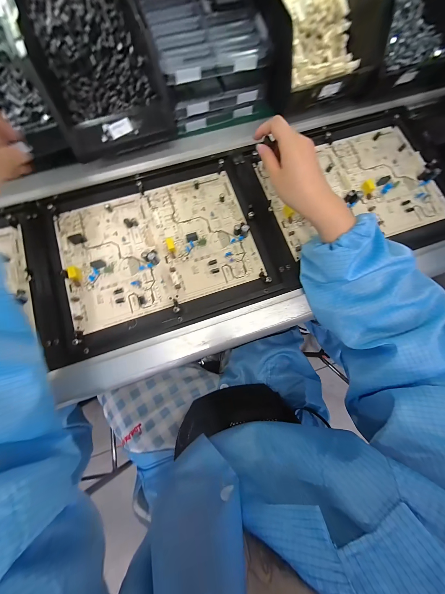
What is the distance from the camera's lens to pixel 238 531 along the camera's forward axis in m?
0.205

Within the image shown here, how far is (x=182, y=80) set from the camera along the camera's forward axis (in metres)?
0.311

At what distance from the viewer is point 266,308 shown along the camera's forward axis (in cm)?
31.4

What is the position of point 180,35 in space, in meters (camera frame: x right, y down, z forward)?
(-0.061, -0.384, 0.322)

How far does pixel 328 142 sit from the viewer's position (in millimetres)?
396

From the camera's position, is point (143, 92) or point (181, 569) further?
point (143, 92)

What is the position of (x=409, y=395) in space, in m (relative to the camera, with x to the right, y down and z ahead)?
(0.185, 0.097, 0.217)

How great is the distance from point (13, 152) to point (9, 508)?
0.973 feet

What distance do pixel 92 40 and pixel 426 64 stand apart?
544mm

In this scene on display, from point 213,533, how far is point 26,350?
0.784 ft

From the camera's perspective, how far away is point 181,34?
32.2 cm

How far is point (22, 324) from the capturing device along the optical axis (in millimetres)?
179

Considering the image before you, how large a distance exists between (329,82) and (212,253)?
316mm

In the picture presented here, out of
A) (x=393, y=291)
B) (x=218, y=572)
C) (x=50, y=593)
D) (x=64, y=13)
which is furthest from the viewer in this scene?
(x=64, y=13)

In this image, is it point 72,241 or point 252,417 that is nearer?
point 72,241

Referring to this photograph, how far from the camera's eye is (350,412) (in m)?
0.334

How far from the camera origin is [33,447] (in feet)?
0.725

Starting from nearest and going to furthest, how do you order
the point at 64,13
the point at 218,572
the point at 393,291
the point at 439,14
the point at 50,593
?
1. the point at 50,593
2. the point at 218,572
3. the point at 393,291
4. the point at 64,13
5. the point at 439,14

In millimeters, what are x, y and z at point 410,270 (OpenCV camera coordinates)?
(225, -32, 263)

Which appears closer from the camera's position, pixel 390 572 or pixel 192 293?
pixel 390 572

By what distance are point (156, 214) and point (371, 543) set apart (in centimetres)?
43.1

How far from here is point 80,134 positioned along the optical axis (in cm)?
31.0

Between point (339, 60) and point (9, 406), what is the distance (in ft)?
2.074
